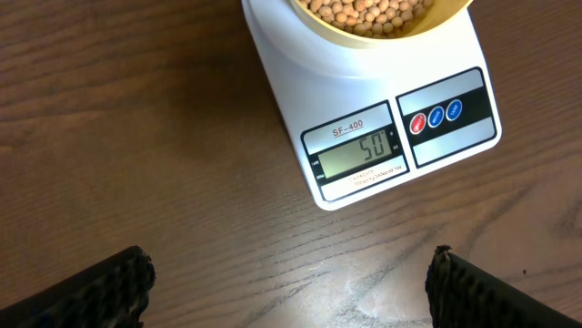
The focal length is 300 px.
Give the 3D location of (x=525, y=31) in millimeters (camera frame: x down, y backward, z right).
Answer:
(-107, -236, 187)

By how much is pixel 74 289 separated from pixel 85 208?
0.619 ft

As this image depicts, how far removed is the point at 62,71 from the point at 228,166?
0.142 metres

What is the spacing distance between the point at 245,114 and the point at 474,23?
195mm

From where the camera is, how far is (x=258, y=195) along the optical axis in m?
0.228

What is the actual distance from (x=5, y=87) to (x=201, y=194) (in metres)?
0.164

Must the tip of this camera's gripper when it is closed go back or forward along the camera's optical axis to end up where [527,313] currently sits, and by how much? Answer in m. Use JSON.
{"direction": "back", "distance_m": 0.035}

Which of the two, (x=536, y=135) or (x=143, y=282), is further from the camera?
(x=536, y=135)

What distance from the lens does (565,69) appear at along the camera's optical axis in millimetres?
238

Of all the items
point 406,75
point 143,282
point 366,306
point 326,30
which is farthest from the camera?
point 366,306

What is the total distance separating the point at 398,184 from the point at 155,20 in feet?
0.722

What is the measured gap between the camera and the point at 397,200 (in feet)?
0.768

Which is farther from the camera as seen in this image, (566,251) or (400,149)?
(566,251)

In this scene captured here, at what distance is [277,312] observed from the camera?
23.2 centimetres

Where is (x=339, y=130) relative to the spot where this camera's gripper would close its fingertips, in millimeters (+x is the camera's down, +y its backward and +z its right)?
(-57, -113, 33)

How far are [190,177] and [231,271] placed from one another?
0.080 m

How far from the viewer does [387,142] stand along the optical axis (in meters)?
0.213

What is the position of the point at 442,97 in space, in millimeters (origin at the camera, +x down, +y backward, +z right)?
(-48, -212, 108)

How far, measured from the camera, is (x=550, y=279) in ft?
0.797

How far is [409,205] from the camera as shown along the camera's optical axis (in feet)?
0.770

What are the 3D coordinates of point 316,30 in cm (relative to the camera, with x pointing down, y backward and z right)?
(-7.4, -16.4, 1.3)

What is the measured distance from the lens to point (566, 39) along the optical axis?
9.35 inches

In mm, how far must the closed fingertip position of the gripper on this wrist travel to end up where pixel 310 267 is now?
145

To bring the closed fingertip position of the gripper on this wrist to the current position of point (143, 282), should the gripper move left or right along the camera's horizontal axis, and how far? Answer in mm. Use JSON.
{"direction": "left", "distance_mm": 48}

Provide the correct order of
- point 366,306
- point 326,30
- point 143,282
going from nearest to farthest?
point 143,282, point 326,30, point 366,306

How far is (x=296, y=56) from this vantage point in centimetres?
19.3
